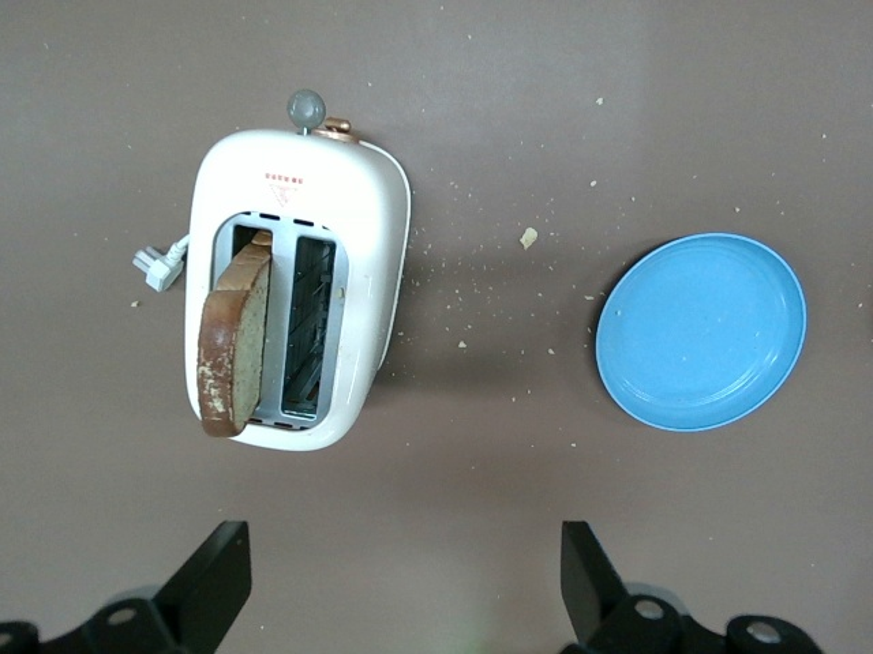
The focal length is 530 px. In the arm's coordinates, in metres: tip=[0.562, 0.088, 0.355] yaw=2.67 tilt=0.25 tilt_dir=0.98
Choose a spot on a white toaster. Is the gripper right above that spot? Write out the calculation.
White toaster: pixel (368, 205)
Going straight down, the gripper lands at: (440, 274)
Offset right in the image ≈ -0.039 m
Offset up in the image ≈ 0.080 m
Image right, in the arm's axes = (cos(yaw), sin(yaw)) = (cos(2.67), sin(2.67)) = (-0.891, 0.454)
Image up, in the arm's axes = (-sin(yaw), cos(yaw)) = (-0.454, -0.891)
Move = offset right * image right + offset up * image up = -0.039 * (-0.891, 0.454) + 0.080 * (-0.454, -0.891) = (-0.002, -0.089) m
New position = tip + move = (0.562, 0.088) + (-0.002, -0.089) = (0.560, -0.001) m
Length of the move = sqrt((-0.002)^2 + (-0.089)^2) = 0.089 m
Lined up (within 0.02 m)? 0.089 >= 0.02, so no
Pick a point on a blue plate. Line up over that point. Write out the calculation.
Blue plate: pixel (701, 331)
Going straight down, the gripper lands at: (440, 274)
Offset right in the image ≈ 0.257 m
Offset up in the image ≈ -0.061 m
Image right, in the arm's axes = (cos(yaw), sin(yaw)) = (cos(2.67), sin(2.67)) = (-0.891, 0.454)
Image up, in the arm's axes = (-sin(yaw), cos(yaw)) = (-0.454, -0.891)
Move = offset right * image right + offset up * image up = 0.257 * (-0.891, 0.454) + (-0.061) * (-0.454, -0.891) = (-0.201, 0.171) m
New position = tip + move = (0.562, 0.088) + (-0.201, 0.171) = (0.361, 0.259) m
Length of the move = sqrt((-0.201)^2 + 0.171^2) = 0.264 m
Already lined up (within 0.02 m)? 0.264 >= 0.02, so no
